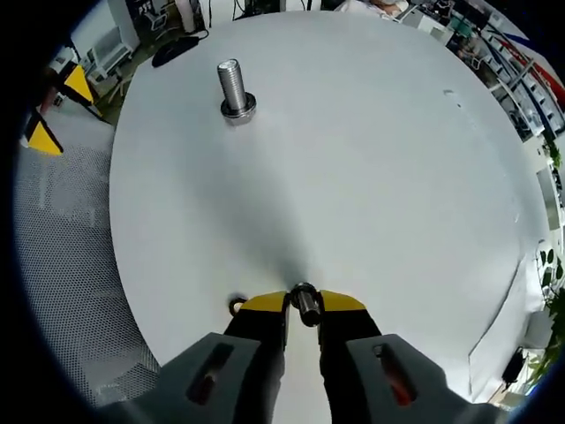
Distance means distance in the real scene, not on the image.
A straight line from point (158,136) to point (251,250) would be 179 millimetres long.
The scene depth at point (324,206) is 151 millimetres.
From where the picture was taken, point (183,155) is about 159 millimetres away.
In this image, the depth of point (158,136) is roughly 165 millimetres.
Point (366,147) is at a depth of 169 millimetres.
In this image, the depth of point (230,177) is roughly 154 millimetres.
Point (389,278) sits 137 millimetres from the camera.
